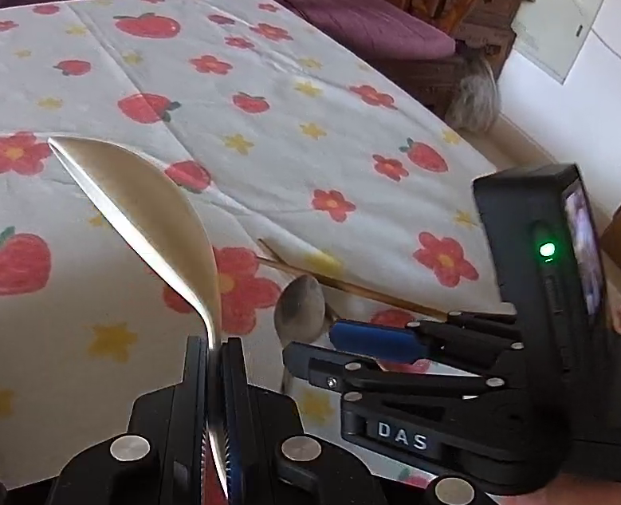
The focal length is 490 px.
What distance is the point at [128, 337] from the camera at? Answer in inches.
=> about 9.6 in
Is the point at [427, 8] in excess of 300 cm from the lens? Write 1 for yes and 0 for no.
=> 0
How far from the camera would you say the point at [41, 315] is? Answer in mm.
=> about 232 mm
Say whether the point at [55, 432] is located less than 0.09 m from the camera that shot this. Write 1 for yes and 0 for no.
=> 0
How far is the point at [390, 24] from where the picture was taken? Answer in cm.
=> about 108.0 cm
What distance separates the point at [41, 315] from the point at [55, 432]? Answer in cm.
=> about 6.9 cm
